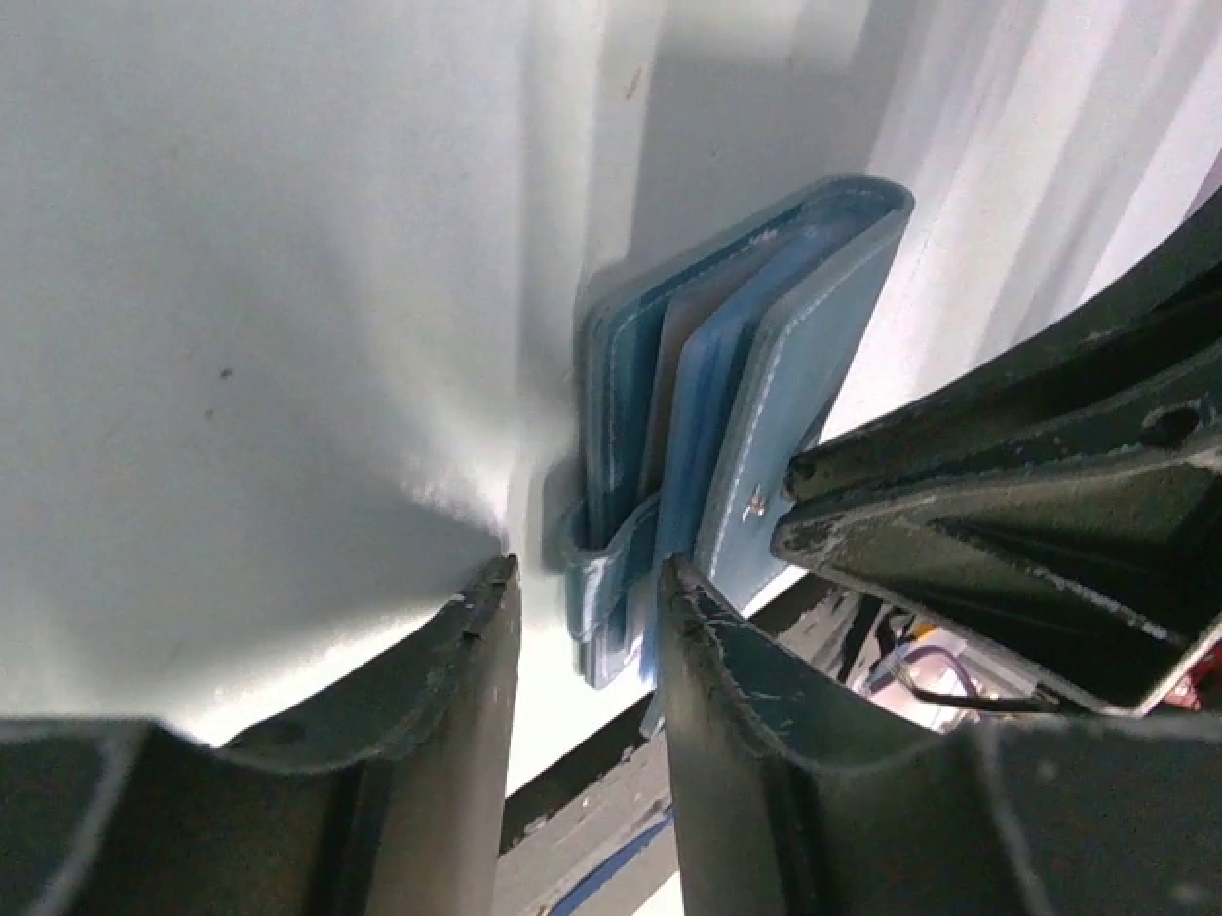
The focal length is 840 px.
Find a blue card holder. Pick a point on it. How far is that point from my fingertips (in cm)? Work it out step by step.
Where the fingertips would meet: at (581, 576), depth ≈ 14.9 cm
Blue card holder: at (805, 258), depth ≈ 15.2 cm
Ahead = object depth − fingertip depth = 15.2 − 14.9 = 0.3 cm
Right of the fingertips ≈ 4.1 cm
Down from the fingertips ≈ -5.7 cm
Distance = √(ahead² + right² + down²) = √(0.3² + 4.1² + (-5.7)²) = 7.0 cm
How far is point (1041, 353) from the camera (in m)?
0.17
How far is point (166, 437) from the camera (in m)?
0.09
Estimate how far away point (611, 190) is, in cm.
12.4
